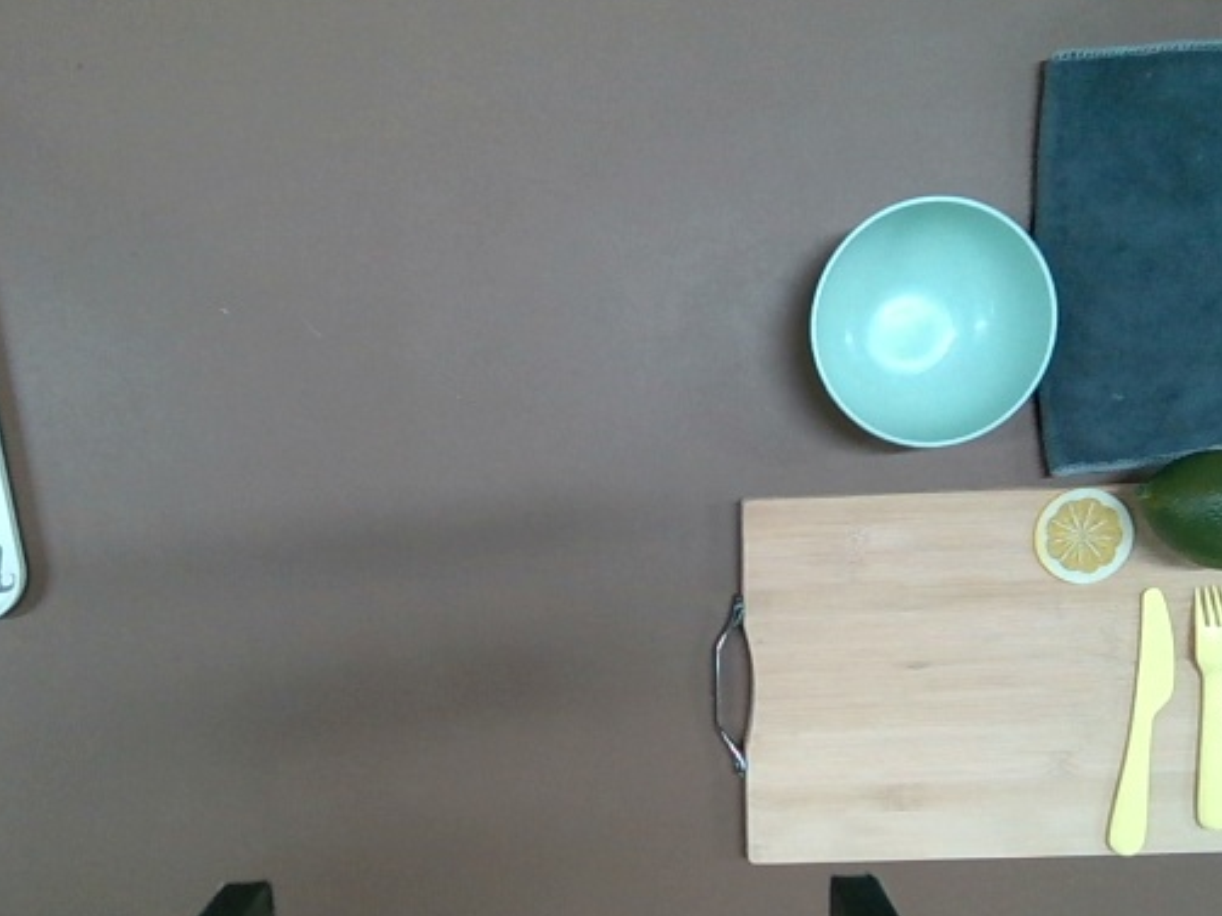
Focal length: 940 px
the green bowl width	0.133 m
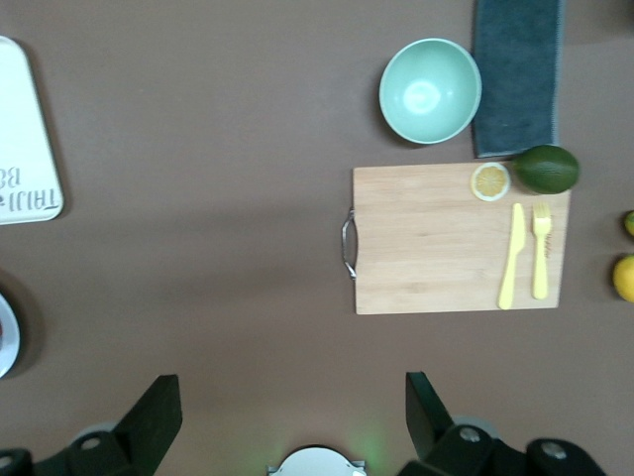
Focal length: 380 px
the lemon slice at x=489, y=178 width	0.060 m
